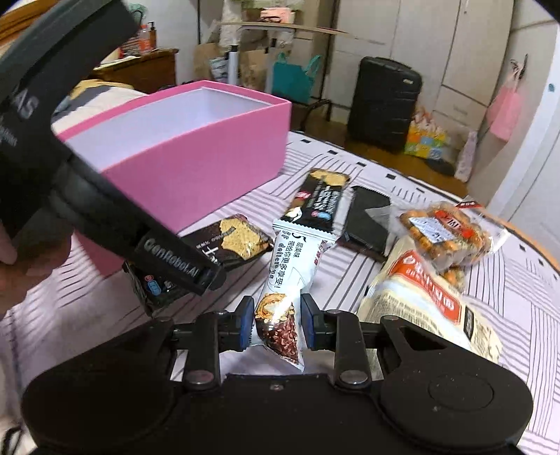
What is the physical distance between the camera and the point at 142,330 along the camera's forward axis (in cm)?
7.8

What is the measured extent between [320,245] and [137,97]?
83.6 cm

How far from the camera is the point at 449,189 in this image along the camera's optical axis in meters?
1.215

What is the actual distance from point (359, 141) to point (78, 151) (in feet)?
4.800

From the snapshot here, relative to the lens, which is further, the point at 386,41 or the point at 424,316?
the point at 386,41

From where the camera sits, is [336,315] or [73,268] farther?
[73,268]

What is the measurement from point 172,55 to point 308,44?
2.877 feet

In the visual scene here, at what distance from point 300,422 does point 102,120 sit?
414 mm

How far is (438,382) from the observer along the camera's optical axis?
1.88 inches

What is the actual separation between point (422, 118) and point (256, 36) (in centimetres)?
111.7

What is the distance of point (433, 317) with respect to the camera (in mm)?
147

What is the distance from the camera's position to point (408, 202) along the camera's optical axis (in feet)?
1.144

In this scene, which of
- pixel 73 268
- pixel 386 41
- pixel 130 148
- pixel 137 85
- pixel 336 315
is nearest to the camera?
pixel 336 315

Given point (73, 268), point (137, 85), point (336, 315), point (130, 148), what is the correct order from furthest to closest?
point (137, 85) → point (130, 148) → point (73, 268) → point (336, 315)

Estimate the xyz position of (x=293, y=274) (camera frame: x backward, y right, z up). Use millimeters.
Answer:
(-147, 9, -18)

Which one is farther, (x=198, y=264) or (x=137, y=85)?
(x=137, y=85)

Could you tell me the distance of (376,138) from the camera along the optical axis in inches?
53.32

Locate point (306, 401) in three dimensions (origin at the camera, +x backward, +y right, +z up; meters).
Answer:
(-0.050, 0.007, -0.035)

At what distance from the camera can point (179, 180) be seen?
23.6 centimetres

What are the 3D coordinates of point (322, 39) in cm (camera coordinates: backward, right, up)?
(-124.6, 28.9, 128.4)

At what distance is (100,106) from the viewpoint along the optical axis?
23.60 inches

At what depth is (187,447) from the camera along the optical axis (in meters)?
0.036

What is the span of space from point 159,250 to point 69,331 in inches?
7.57
